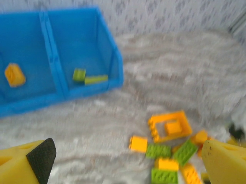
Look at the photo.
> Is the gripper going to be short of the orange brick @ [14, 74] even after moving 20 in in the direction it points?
no
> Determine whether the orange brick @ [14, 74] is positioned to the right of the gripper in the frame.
no
